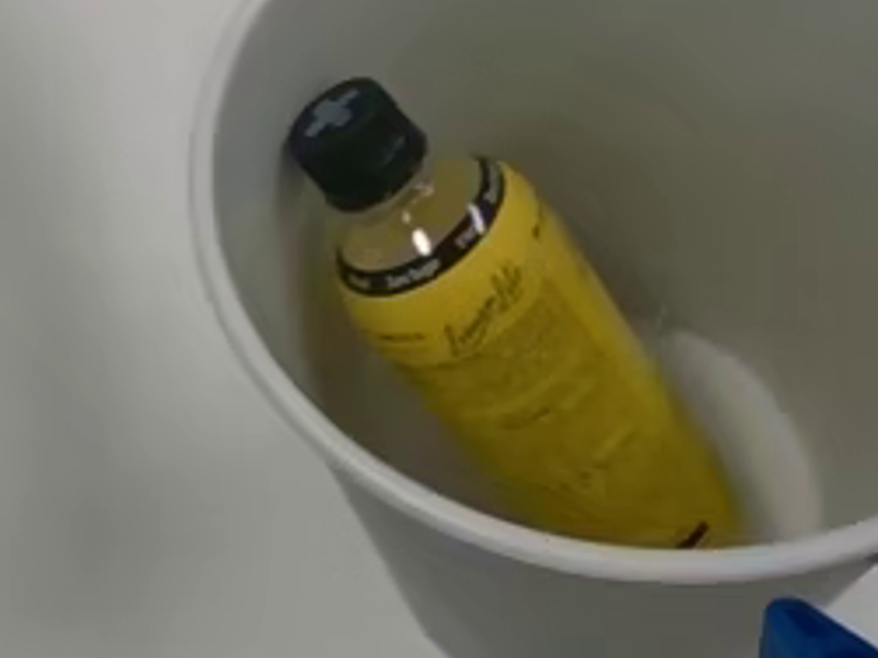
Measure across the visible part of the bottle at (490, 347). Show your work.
Real span ≈ 6.1 cm
Edge pixels: (425, 400), (591, 267)
Span in the image = √((591 − 425)² + (400 − 267)²) = 213 px
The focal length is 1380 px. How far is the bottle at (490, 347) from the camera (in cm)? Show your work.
Distance from the camera = focal length × real span ÷ span in the image = 1380 × 6.1 ÷ 213 = 39.5 cm
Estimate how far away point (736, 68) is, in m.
0.416
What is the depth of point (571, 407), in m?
0.397
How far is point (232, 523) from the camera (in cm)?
52.6
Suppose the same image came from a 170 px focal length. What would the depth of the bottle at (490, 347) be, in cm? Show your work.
Distance from the camera = focal length × real span ÷ span in the image = 170 × 6.1 ÷ 213 = 4.9 cm
